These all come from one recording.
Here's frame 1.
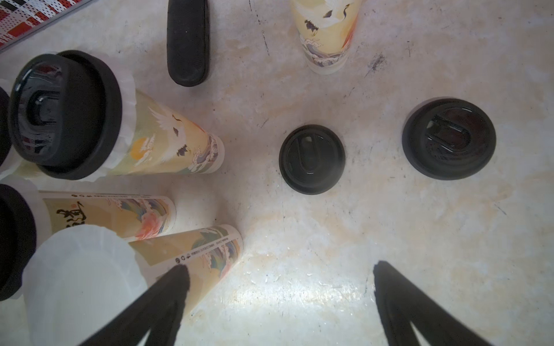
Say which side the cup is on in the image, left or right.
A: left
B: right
A

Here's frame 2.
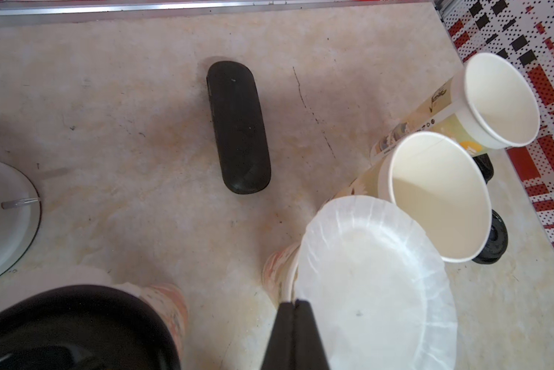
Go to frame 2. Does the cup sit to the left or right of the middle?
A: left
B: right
B

